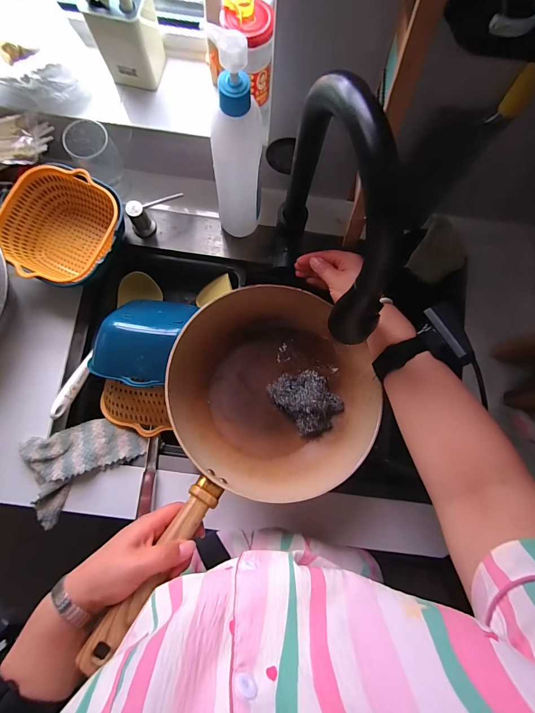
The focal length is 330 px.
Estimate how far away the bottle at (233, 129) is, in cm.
45.7
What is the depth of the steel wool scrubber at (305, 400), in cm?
49.0
